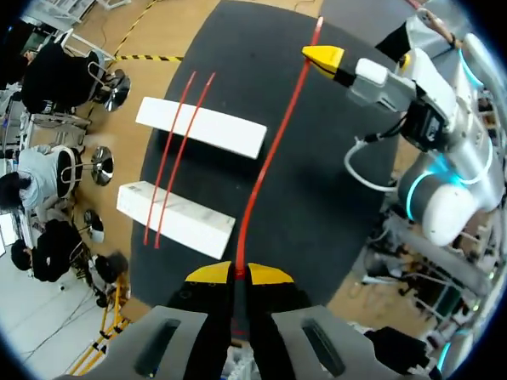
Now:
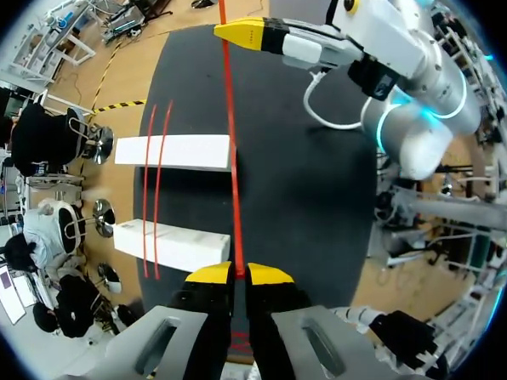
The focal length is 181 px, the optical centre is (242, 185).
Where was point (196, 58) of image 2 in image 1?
[244, 33]
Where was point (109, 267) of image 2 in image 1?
[96, 215]
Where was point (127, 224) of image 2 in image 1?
[133, 186]
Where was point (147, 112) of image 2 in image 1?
[181, 76]
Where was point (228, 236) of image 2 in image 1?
[234, 220]
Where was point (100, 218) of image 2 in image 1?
[98, 165]
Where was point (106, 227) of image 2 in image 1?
[103, 175]
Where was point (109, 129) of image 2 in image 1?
[127, 79]
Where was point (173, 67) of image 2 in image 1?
[218, 36]
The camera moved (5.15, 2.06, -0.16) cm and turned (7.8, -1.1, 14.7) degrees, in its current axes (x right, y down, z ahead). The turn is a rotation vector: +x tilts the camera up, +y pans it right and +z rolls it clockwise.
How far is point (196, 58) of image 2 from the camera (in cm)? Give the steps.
Match in image 1: (244, 33)
Lens distortion: too large to triangulate
Depth by eye ≈ 44.8 cm
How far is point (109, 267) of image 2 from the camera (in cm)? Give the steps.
Match in image 1: (96, 215)
Lens distortion: too large to triangulate
Depth by eye ≈ 133.8 cm
